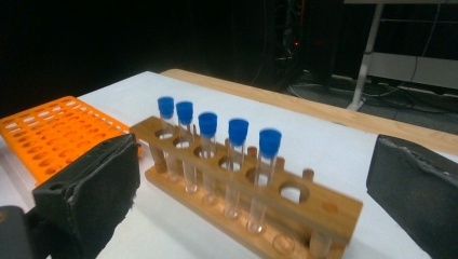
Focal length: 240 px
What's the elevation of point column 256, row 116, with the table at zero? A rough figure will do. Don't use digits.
zero centimetres
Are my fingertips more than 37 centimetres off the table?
nope
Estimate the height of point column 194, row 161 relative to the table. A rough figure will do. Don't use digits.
eight centimetres
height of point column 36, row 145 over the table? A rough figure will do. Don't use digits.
five centimetres
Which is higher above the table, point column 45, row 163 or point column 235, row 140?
point column 235, row 140
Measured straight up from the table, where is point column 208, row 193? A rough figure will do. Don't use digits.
two centimetres
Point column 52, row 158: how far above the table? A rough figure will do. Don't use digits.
five centimetres
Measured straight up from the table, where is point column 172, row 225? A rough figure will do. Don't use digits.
zero centimetres
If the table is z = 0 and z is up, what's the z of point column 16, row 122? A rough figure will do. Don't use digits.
five centimetres
